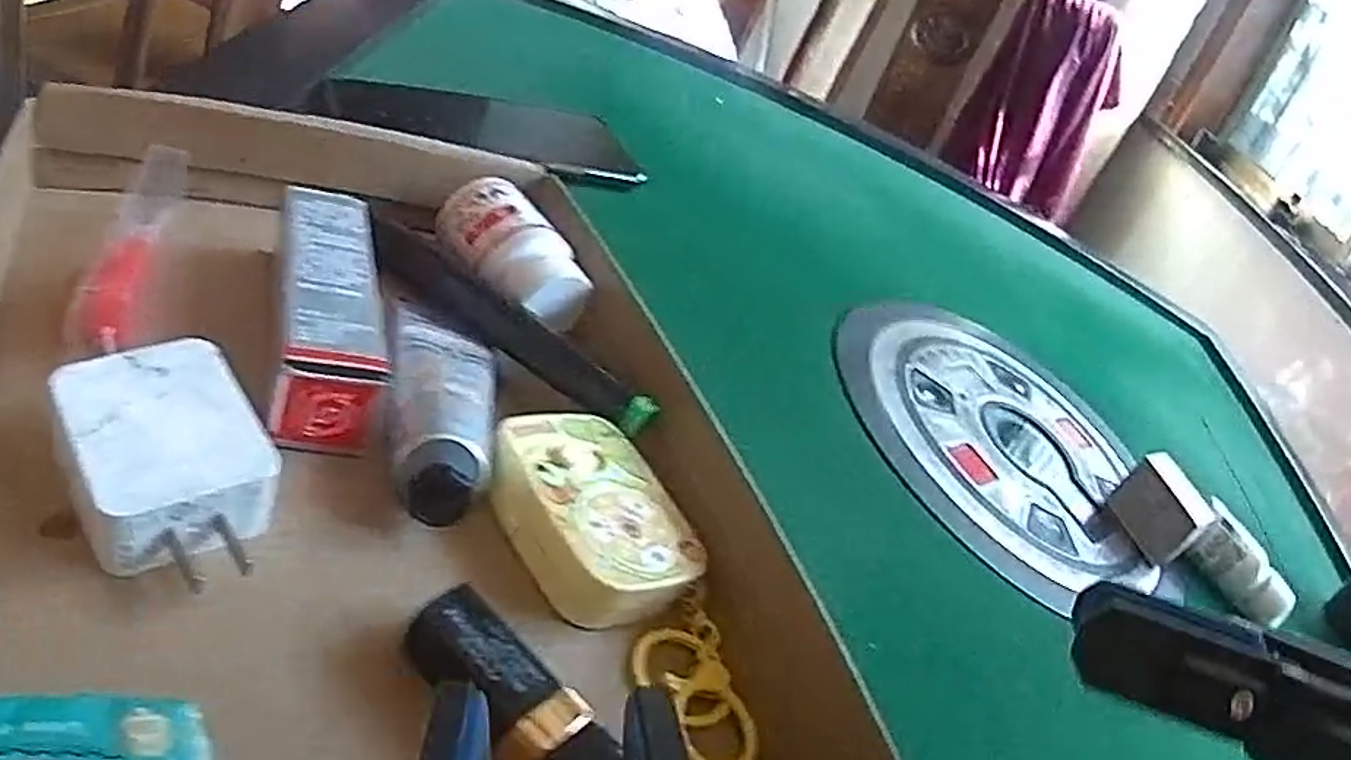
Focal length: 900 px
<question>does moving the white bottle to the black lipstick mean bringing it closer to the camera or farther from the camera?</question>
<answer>closer</answer>
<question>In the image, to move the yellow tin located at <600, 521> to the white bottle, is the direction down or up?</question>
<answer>up</answer>
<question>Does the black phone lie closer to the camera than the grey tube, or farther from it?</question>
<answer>farther</answer>
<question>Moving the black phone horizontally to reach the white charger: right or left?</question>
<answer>left</answer>
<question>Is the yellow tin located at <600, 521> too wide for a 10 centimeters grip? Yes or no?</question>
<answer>no</answer>
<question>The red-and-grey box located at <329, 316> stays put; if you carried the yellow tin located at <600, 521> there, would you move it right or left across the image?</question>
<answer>left</answer>
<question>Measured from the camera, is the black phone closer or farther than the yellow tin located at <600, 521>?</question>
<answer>farther</answer>
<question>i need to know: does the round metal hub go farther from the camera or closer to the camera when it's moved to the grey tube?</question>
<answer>closer</answer>
